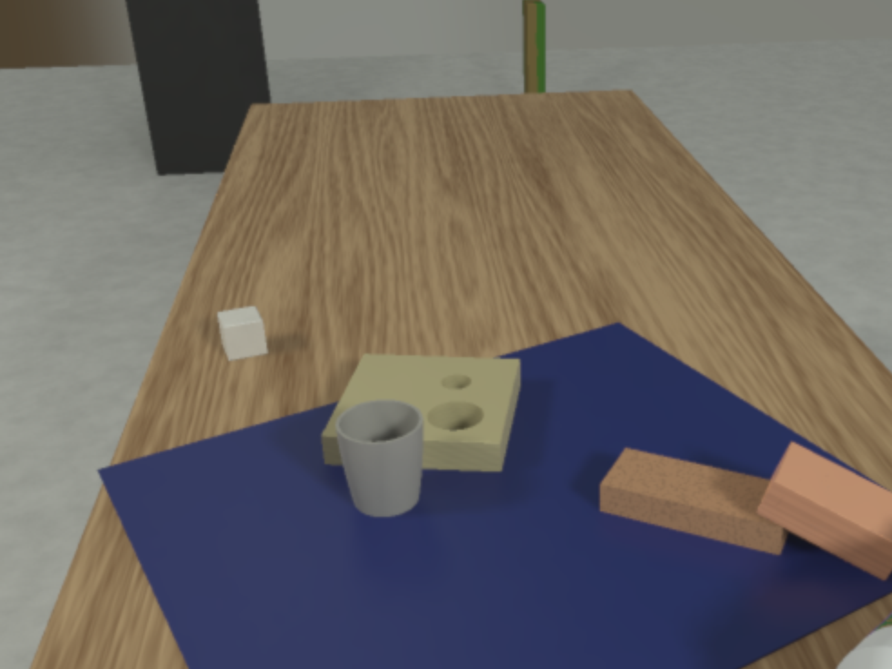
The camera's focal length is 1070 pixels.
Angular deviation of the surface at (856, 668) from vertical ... 33 degrees
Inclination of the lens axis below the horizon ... 26 degrees
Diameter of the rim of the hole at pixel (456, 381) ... 0.8 inches
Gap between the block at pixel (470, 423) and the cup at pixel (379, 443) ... 0.4 inches
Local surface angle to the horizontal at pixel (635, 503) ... 89 degrees
